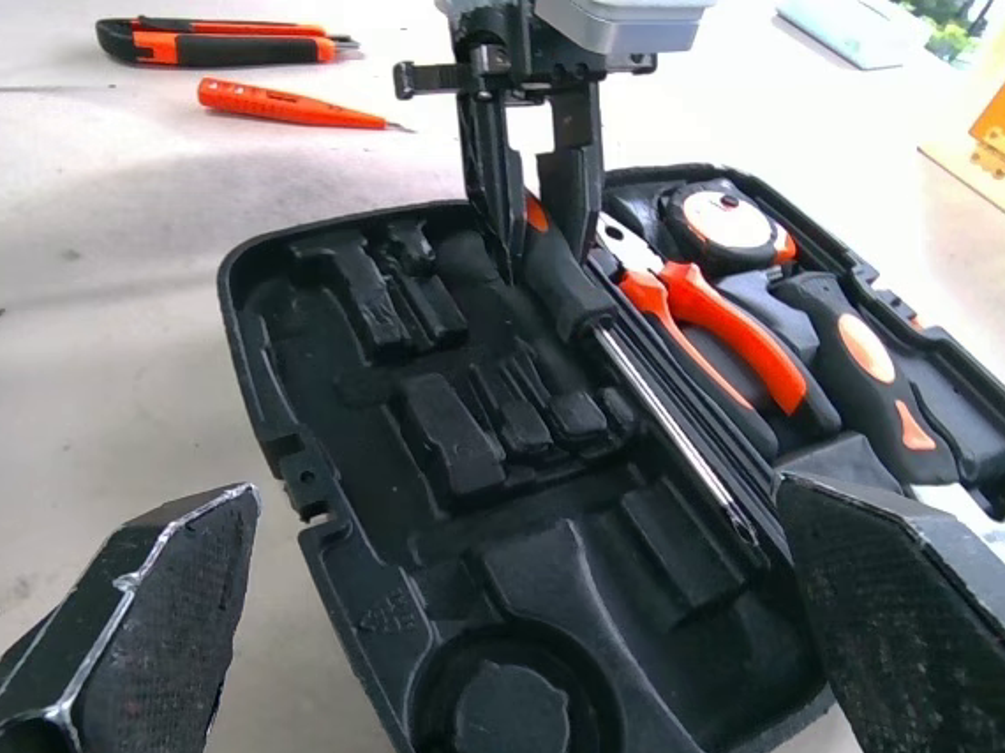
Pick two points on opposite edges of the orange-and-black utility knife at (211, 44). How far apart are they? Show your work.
Real size ≈ 15.3 cm
Endpoints: (97, 40), (358, 50)
Size in the image = sqrt((358 - 97)^2 + (50 - 40)^2) = 261 px
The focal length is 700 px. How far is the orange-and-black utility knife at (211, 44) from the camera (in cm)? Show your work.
Depth = focal length * real size / size in the image = 700 * 15.3 / 261 = 41.0 cm
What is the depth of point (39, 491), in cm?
22.7
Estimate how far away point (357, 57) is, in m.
0.440
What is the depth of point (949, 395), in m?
0.275
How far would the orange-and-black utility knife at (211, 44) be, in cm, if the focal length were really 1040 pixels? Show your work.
Depth = focal length * real size / size in the image = 1040 * 15.3 / 261 = 61.0 cm
